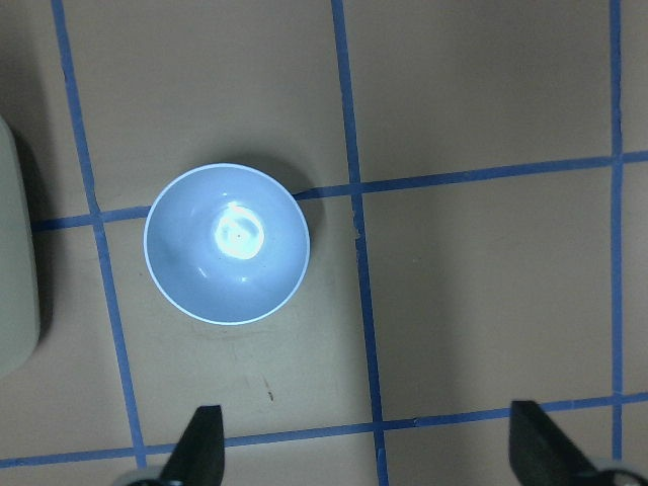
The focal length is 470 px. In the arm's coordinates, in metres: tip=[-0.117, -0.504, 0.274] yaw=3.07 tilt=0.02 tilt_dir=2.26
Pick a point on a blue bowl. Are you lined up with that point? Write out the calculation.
Blue bowl: pixel (228, 243)
Where the gripper would land: (337, 266)
Offset right in the image ~ -0.101 m
Offset up in the image ~ 0.025 m
Image right, in the arm's axes = (cos(yaw), sin(yaw)) = (cos(3.07), sin(3.07)) = (-0.997, 0.072)
Image up, in the arm's axes = (-sin(yaw), cos(yaw)) = (-0.072, -0.997)
Move = offset right * image right + offset up * image up = -0.101 * (-0.997, 0.072) + 0.025 * (-0.072, -0.997) = (0.099, -0.032) m
Goal = tip + move = (-0.117, -0.504) + (0.099, -0.032) = (-0.018, -0.536) m
Length of the move = sqrt(0.099**2 + (-0.032)**2) = 0.104 m
Lined up (within 0.02 m)? 0.104 >= 0.02, so no
